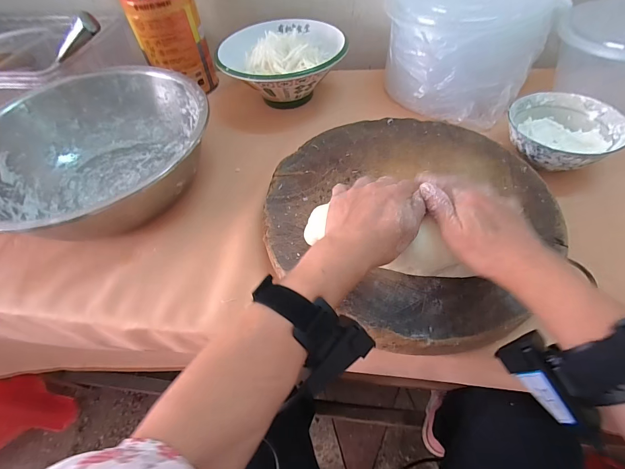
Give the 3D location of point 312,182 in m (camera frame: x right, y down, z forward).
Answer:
(0.000, -0.072, 0.439)

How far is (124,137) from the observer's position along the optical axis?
1.924 feet

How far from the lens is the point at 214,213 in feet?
1.55

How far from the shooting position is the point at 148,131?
0.59 m

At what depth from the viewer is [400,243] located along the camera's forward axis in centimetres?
28.2

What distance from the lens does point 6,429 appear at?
88.6 cm

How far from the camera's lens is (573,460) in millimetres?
360

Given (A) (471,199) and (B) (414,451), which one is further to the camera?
(B) (414,451)

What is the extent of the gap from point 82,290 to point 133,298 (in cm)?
7.5

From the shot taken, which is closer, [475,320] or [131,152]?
[475,320]

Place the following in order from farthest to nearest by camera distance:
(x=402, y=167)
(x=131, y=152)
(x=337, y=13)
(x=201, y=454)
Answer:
(x=337, y=13), (x=131, y=152), (x=402, y=167), (x=201, y=454)

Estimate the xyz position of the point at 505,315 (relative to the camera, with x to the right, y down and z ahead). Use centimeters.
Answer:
(18.9, 7.9, 31.2)

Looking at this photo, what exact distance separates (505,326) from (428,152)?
0.846 feet

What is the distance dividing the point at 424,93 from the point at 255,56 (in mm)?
299

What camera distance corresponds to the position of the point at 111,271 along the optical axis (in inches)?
16.75

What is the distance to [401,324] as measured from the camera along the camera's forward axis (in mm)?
314

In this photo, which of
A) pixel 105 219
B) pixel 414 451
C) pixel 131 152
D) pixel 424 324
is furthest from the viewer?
pixel 414 451

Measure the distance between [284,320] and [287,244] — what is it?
160 millimetres

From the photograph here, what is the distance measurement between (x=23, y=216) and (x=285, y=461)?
49.7cm

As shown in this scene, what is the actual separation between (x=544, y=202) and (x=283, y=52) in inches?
18.34

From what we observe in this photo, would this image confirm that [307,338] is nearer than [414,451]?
Yes

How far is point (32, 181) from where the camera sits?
1.665 feet

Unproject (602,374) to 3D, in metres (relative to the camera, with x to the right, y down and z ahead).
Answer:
(0.179, 0.086, 0.196)
